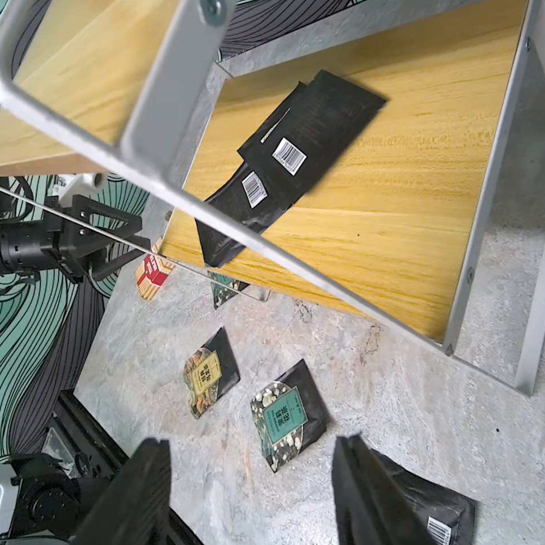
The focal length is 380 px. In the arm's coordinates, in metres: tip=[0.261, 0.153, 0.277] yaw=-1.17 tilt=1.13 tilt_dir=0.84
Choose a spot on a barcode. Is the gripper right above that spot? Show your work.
Barcode: at (288, 156)
Where the gripper would land: (504, 461)
Gap right in the image ≈ -0.056 m
Gap up in the image ≈ 0.188 m
Image right, in the arm's axes = (cos(yaw), sin(yaw)) = (cos(-1.17), sin(-1.17)) = (0.390, -0.921)
Image up, in the arm's axes = (-sin(yaw), cos(yaw)) = (0.921, 0.390)
Move = gap right * image right + gap up * image up = -0.056 * (0.390, -0.921) + 0.188 * (0.921, 0.390) = (0.151, 0.125) m
New position = tip + move = (0.261, 0.153) + (0.151, 0.125) = (0.412, 0.278) m
Distance to move = sqrt(0.151^2 + 0.125^2) = 0.196 m
Lined up (within 0.02 m)? 0.196 >= 0.02, so no
